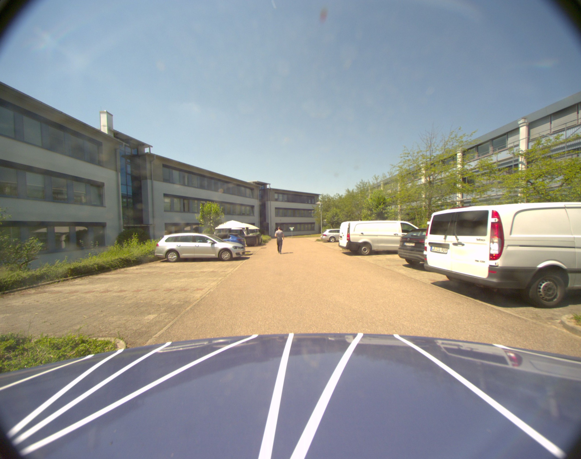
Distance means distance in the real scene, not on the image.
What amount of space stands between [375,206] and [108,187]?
20878 millimetres

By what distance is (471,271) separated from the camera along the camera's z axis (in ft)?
12.9

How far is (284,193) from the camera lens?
43863mm

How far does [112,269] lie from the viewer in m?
8.44

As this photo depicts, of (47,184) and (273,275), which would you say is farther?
(47,184)

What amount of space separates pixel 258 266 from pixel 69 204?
14834mm

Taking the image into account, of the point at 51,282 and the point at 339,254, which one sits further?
the point at 339,254

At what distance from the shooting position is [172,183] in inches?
906

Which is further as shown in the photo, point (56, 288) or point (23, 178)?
point (23, 178)

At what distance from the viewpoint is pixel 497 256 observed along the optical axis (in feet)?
11.6

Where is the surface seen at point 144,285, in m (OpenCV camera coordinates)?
(-4.72, 1.71, 6.53)

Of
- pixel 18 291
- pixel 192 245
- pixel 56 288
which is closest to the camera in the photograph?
pixel 18 291

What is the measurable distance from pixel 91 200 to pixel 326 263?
60.8ft

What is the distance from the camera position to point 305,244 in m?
21.3

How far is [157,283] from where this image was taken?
672cm

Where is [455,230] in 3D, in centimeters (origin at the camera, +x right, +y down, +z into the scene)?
(350, -2, 435)

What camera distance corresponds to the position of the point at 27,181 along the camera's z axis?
39.0 ft

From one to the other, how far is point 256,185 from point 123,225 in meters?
22.2

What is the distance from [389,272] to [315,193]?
44.0 m

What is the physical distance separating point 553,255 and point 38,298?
11338 mm

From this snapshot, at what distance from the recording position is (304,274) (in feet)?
24.3

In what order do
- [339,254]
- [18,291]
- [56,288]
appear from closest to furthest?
1. [18,291]
2. [56,288]
3. [339,254]

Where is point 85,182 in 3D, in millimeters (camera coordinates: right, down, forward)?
(-15120, -3602, 14925)
